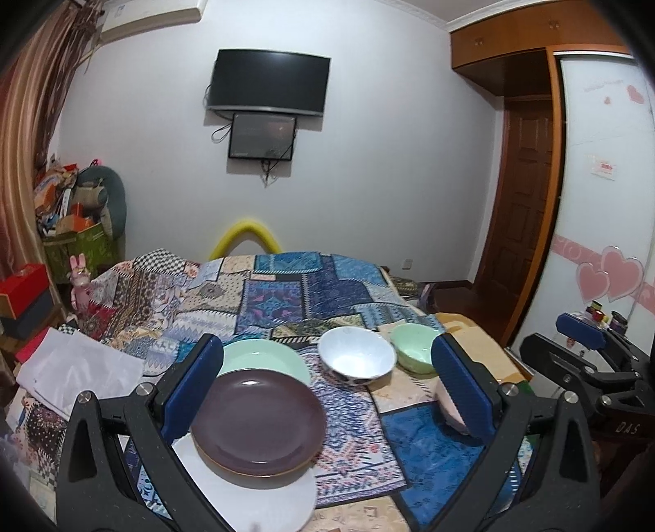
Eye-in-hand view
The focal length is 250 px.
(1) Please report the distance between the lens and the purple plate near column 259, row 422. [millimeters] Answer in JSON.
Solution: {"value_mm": 301}
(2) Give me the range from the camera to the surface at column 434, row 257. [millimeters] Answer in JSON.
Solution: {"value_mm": 2125}
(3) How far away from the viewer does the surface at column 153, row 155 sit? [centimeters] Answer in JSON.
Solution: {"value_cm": 122.2}
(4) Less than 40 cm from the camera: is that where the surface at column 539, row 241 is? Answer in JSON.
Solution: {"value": false}
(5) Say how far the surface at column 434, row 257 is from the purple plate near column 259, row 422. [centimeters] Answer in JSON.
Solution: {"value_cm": 212.9}
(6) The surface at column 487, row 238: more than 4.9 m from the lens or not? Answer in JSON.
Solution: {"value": false}
